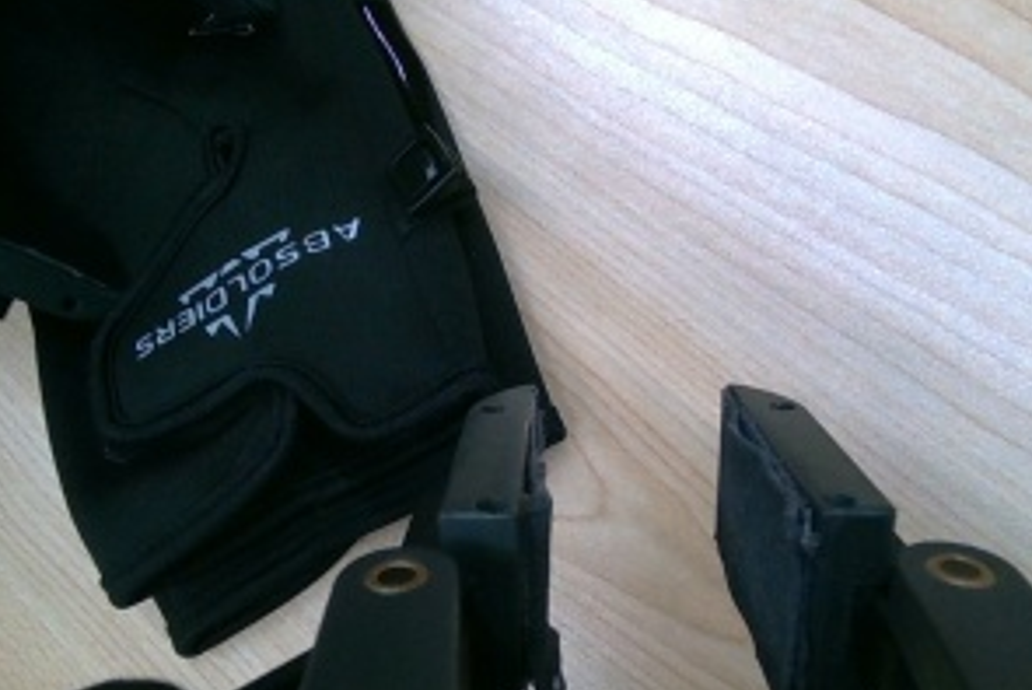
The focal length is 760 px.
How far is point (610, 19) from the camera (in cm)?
16.8
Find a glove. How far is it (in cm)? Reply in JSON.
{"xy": [187, 120], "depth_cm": 16.7}
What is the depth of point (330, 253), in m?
0.15
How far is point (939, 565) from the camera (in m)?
0.07
